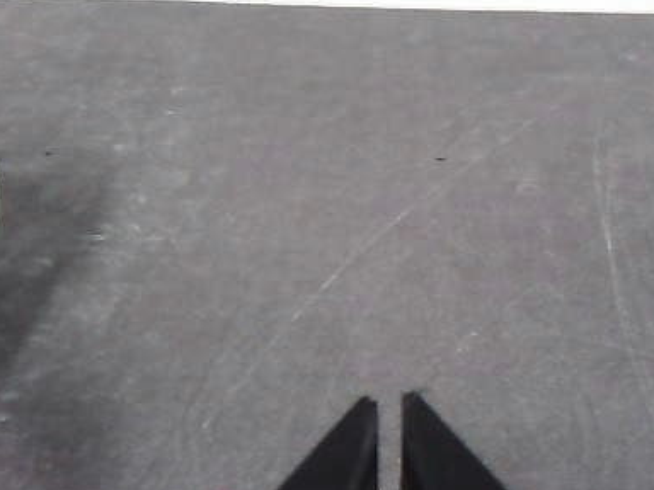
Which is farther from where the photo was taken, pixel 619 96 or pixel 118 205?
pixel 619 96

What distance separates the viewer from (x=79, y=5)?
668 mm

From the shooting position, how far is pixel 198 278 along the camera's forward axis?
0.352 meters

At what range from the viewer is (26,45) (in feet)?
1.927

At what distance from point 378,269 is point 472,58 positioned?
29.2 cm

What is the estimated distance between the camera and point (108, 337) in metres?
0.319

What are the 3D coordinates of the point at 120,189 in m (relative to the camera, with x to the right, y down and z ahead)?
(-0.109, -0.029, 0.417)

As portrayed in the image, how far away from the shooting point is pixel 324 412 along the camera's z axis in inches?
11.20

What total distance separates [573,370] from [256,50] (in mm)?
383

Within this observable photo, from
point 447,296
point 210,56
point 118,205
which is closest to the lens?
point 447,296

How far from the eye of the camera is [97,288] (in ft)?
1.134

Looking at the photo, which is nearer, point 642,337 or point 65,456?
point 65,456

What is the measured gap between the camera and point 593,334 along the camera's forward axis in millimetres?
320

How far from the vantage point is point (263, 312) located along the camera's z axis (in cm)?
33.2

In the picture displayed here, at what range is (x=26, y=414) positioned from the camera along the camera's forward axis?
0.285m

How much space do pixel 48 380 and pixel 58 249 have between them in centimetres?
8.9

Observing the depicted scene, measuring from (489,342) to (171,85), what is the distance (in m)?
0.314

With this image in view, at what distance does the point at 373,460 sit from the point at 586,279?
0.273 m

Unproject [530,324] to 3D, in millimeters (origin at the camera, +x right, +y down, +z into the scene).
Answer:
(88, 34, 325)

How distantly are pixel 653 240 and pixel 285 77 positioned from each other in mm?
282

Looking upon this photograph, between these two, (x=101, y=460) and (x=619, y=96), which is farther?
(x=619, y=96)

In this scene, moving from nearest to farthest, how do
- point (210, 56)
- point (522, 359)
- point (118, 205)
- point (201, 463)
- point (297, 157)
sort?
1. point (201, 463)
2. point (522, 359)
3. point (118, 205)
4. point (297, 157)
5. point (210, 56)

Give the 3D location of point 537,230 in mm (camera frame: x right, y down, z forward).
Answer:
(108, -7, 386)
